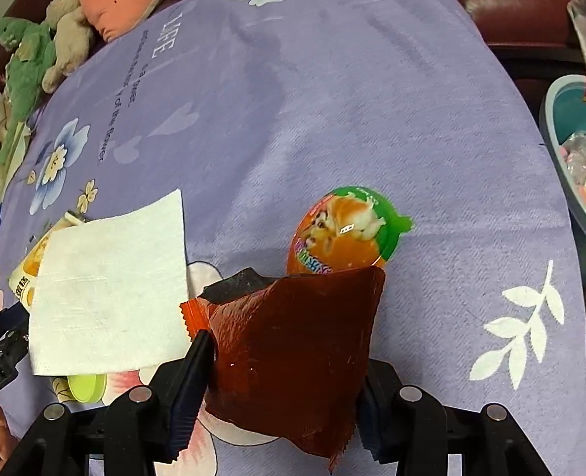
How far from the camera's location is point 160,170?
242 mm

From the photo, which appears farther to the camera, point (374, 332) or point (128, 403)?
point (374, 332)

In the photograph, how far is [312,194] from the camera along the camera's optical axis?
184mm

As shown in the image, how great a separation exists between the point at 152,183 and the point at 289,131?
0.13 meters

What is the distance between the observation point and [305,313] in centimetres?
8.7

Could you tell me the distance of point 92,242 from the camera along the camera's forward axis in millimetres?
206

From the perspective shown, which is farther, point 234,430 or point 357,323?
point 234,430

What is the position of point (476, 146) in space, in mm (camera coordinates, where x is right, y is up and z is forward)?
(114, 58, 158)

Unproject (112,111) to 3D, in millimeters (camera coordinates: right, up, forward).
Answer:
(-228, 168, 317)

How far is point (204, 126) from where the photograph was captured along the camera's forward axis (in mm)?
240

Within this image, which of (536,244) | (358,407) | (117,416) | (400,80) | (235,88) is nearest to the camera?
(117,416)

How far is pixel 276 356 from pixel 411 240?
10.3 centimetres

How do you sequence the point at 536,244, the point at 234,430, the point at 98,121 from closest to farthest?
the point at 536,244
the point at 234,430
the point at 98,121

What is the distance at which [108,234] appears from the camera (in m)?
0.21

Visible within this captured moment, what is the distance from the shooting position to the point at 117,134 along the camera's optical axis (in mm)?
291

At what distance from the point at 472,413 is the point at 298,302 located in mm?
65

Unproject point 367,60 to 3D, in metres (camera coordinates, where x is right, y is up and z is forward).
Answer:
(0.059, 0.139, 0.203)

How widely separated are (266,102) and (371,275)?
18.5cm

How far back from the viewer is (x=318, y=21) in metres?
0.24

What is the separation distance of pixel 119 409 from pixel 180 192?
186mm

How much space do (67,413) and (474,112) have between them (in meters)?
0.25

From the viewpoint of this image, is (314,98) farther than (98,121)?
No

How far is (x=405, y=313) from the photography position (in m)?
0.15
